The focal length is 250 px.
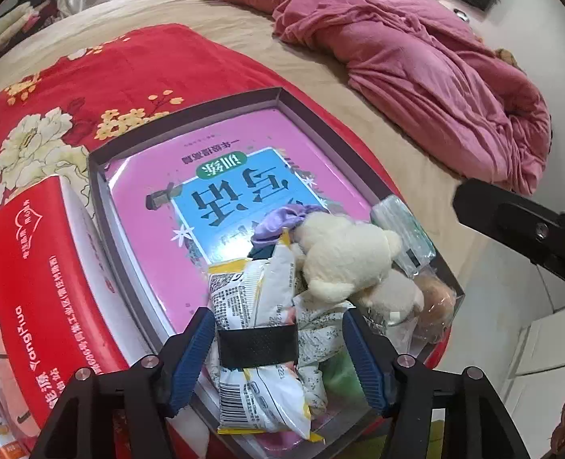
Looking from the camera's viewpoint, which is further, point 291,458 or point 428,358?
point 428,358

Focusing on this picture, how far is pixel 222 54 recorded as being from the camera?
33.7 cm

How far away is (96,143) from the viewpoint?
213mm

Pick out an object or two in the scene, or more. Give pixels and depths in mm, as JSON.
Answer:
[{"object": "shallow tray", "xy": [97, 196], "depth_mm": 157}, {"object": "pink workbook", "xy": [221, 196], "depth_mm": 206}, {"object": "snack packet", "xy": [256, 293], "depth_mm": 120}]

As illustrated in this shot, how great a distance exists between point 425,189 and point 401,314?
8.77 inches

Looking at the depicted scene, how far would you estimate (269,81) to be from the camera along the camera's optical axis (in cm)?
31.1

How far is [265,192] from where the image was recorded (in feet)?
0.712

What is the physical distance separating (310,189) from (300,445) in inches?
8.45

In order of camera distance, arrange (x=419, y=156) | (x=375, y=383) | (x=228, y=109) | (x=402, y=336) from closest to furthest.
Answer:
(x=375, y=383)
(x=402, y=336)
(x=228, y=109)
(x=419, y=156)

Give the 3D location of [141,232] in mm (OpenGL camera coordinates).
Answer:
(-112, -1, -176)

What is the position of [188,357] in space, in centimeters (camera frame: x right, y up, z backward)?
(-3.5, -4.7, -7.8)

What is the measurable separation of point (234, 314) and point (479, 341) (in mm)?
1176

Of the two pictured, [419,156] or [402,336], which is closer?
[402,336]

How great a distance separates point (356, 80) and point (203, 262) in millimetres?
380

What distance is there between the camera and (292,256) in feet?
0.435

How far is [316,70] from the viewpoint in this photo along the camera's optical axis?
388mm

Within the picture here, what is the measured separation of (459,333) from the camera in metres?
0.743

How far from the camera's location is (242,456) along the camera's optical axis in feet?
0.319
